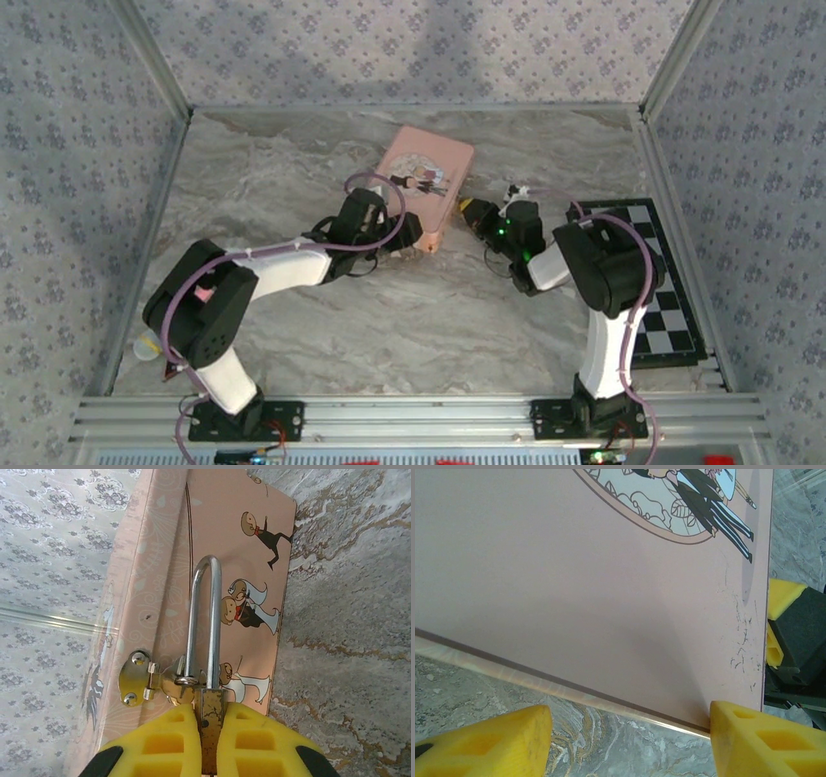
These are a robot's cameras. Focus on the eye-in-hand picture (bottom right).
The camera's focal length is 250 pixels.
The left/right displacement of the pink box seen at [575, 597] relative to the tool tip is 1.5 cm to the left.
